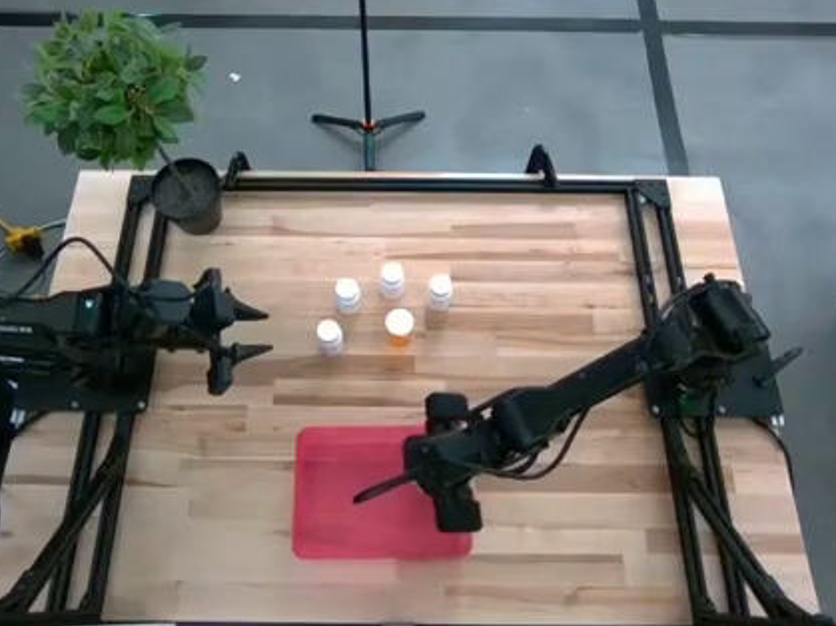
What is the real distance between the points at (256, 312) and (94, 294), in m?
0.229
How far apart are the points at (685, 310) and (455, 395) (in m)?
0.343
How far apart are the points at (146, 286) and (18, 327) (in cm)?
16.9
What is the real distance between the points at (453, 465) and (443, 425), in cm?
16.2
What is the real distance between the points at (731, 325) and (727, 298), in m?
0.030
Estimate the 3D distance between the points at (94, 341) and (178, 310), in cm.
11.6
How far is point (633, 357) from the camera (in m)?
0.667
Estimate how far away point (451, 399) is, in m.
0.895
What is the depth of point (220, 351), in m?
0.878
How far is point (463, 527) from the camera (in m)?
0.816
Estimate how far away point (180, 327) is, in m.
0.856
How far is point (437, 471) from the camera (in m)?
0.724
